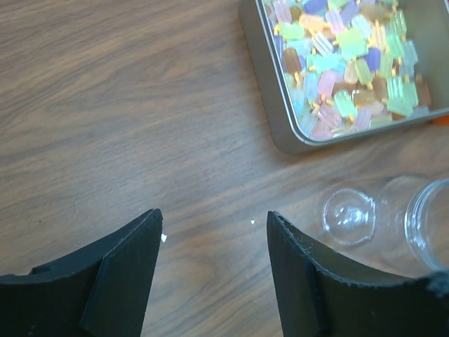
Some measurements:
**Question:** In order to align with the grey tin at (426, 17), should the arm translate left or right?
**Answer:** The grey tin at (426, 17)? right.

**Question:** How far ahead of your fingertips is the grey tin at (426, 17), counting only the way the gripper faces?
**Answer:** 0.235 m ahead.

